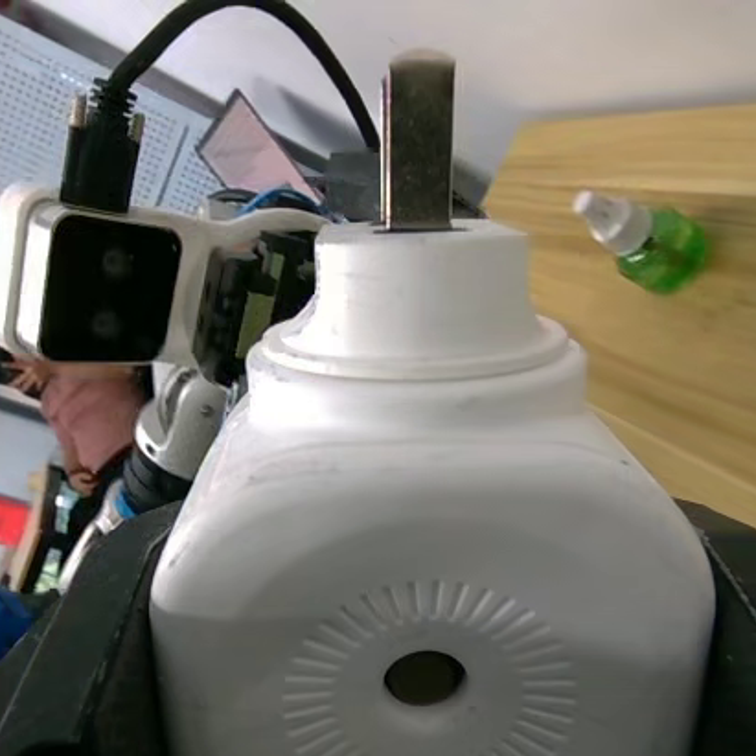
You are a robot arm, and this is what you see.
Width across the green bottle, please. [inches] Just the number. 1.5
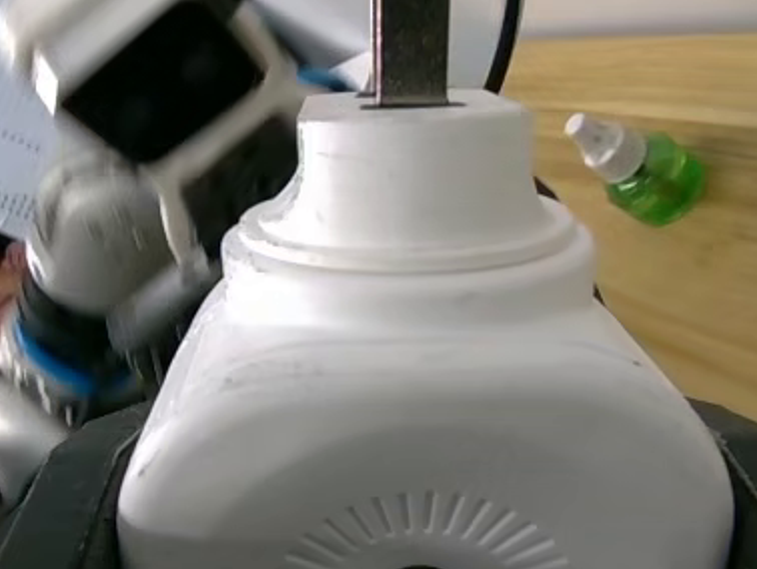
Width across the green liquid bottle, please. [inches] Just the number. 1.5
